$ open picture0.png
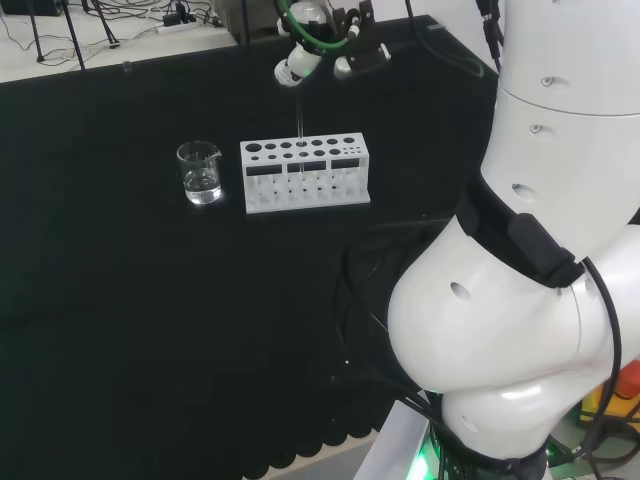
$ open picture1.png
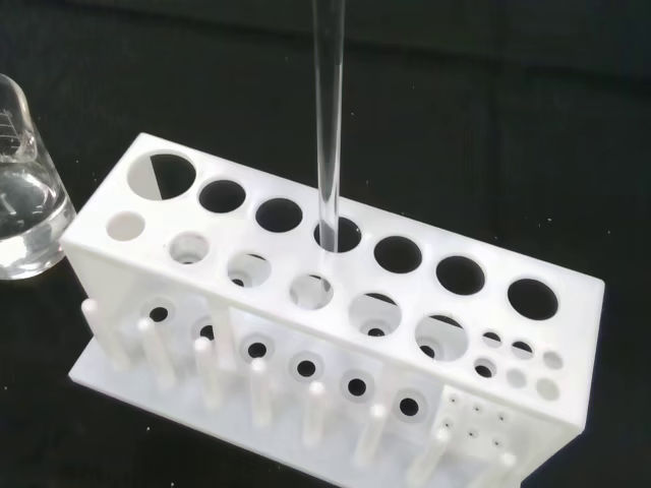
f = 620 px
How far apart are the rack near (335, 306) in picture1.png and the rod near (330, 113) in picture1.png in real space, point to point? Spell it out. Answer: nine centimetres
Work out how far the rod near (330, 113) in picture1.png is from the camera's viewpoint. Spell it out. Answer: nineteen centimetres
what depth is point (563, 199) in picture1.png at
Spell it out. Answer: forty-one centimetres
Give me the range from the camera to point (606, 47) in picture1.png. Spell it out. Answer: fifty centimetres
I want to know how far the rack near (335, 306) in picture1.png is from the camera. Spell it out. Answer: twenty-six centimetres
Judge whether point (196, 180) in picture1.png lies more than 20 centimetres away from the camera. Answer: yes
